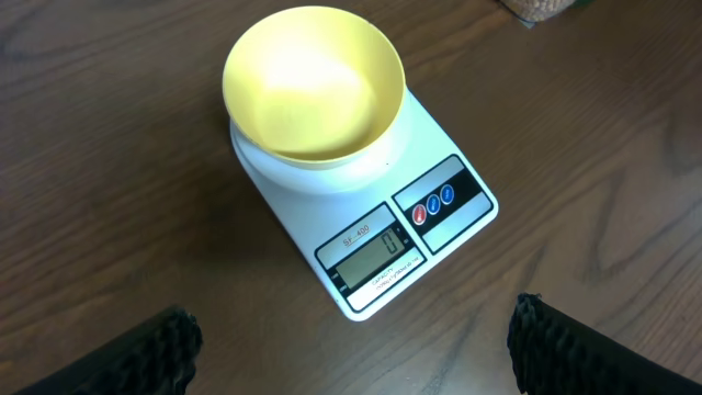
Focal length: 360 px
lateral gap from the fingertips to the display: right: 1.8 cm
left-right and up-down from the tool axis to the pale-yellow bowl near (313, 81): left: 3.2 cm, up: 3.1 cm
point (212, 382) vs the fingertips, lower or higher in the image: lower
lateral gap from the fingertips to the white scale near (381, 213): right: 2.1 cm
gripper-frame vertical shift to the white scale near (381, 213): down: 5.8 cm
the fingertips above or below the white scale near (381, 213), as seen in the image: below
